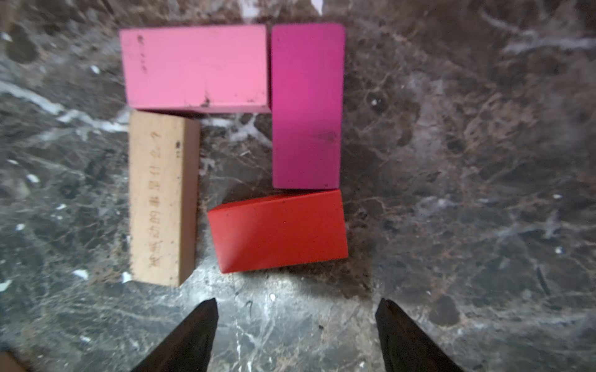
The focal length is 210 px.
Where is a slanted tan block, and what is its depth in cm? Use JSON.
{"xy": [162, 136], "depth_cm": 9.1}
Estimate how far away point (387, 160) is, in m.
0.100
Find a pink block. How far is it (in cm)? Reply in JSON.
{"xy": [191, 68], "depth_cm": 8.5}
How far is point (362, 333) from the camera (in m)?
0.116
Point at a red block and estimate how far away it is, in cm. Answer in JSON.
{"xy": [280, 230], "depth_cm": 9.4}
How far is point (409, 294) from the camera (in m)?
0.110
